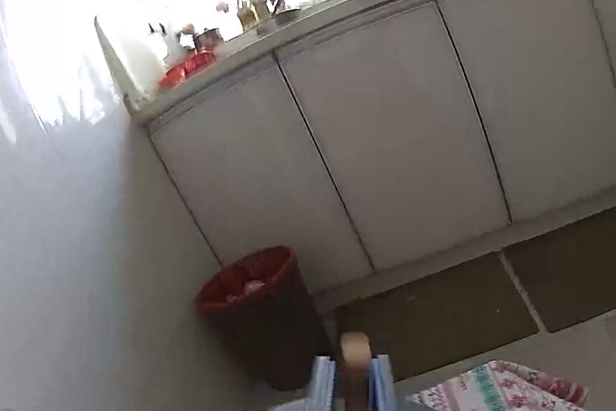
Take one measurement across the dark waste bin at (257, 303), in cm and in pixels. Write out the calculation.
Actual size ≈ 37.2 cm
Opposite edges: (235, 262), (298, 388)
Size in the image = √((298 − 235)² + (388 − 262)²) = 141 px
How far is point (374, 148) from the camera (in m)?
1.034
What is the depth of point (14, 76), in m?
0.578
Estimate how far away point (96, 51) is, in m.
0.858
